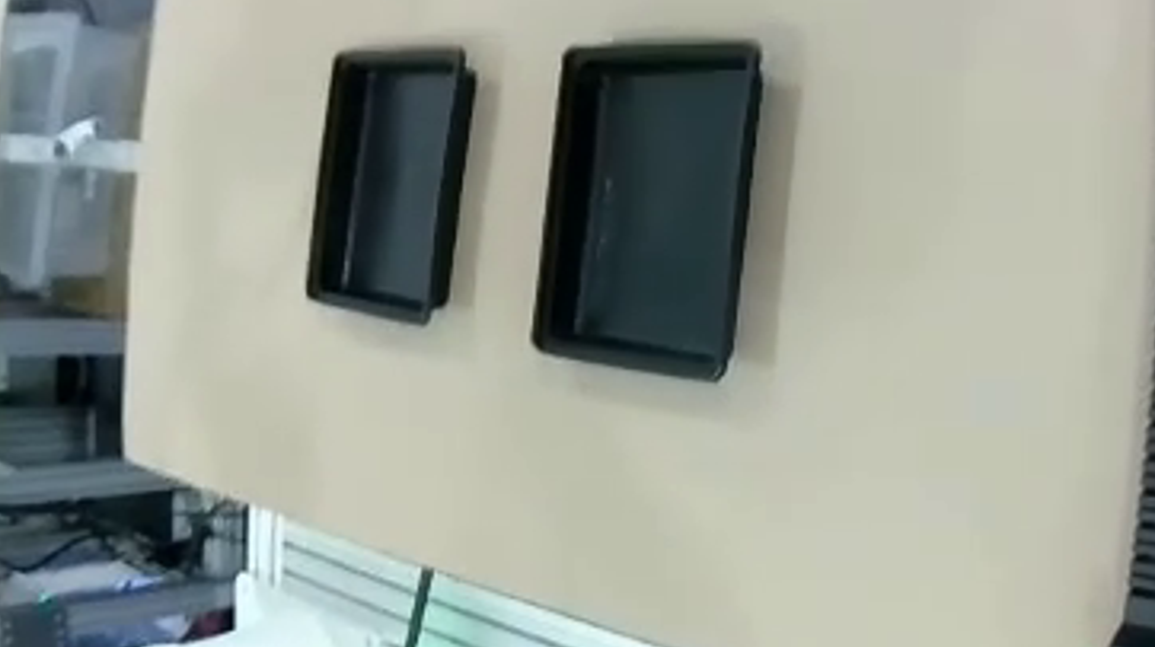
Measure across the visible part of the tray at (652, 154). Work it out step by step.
Real span ≈ 18.8 cm
Opposite edges: (630, 368), (665, 45)
Span in pixels = √((665 − 630)² + (368 − 45)²) = 325 px
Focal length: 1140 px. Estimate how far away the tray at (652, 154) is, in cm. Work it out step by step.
Depth = focal length × real span / span in pixels = 1140 × 18.8 / 325 = 65.9 cm
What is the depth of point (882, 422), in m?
0.596
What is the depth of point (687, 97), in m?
0.657
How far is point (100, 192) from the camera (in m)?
2.034
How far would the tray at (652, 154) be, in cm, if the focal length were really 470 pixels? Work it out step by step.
Depth = focal length × real span / span in pixels = 470 × 18.8 / 325 = 27.2 cm
